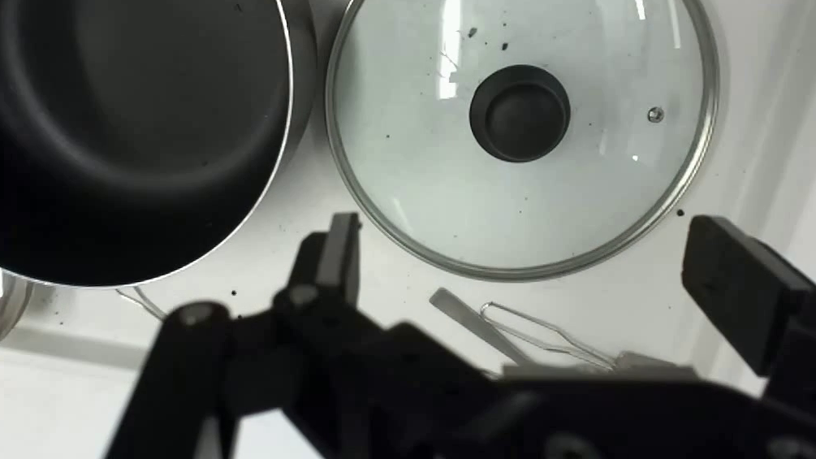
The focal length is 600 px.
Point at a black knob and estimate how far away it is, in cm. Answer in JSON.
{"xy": [520, 100], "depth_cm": 33.6}
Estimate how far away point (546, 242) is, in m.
0.413
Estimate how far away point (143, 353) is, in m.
0.478
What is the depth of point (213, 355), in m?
0.099
